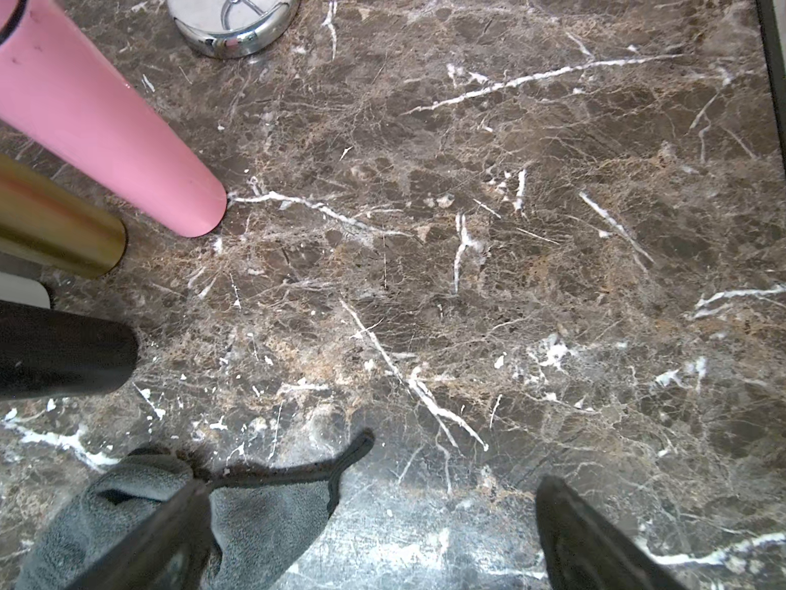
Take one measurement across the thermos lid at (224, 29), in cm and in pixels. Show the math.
True size ≈ 11.3 cm
Edges: (178, 29), (285, 29)
Apparent size = 285 - 178 = 107 px
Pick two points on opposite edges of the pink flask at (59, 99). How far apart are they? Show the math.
True size ≈ 6.0 cm
Edges: (34, 139), (94, 47)
Apparent size = sqrt((94 - 34)^2 + (139 - 47)^2) = 110 px
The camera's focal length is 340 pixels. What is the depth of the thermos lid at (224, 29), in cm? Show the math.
Distance from the camera = focal length * true size / apparent size = 340 * 11.3 / 107 = 35.9 cm
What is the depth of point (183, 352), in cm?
31.6
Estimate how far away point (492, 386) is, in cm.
29.1
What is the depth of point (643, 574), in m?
0.06
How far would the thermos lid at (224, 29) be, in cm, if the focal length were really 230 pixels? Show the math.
Distance from the camera = focal length * true size / apparent size = 230 * 11.3 / 107 = 24.3 cm
